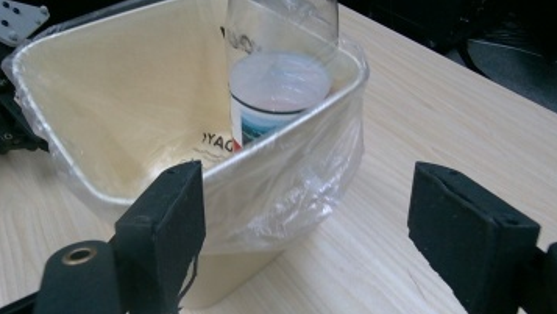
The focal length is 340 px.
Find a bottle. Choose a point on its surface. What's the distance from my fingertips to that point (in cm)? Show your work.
Where the fingertips would meet: at (304, 180), depth ≈ 11.2 cm
Bottle: at (281, 24), depth ≈ 15.7 cm
Ahead = object depth − fingertip depth = 15.7 − 11.2 = 4.5 cm
Right of the fingertips ≈ -0.7 cm
Down from the fingertips ≈ -7.0 cm
Straight-line distance = √(ahead² + right² + down²) = √(4.5² + (-0.7)² + (-7.0)²) = 8.4 cm
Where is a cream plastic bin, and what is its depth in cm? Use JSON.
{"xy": [120, 78], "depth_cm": 24.9}
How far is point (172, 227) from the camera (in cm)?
7.4
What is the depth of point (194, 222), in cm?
8.9
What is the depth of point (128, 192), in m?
0.284
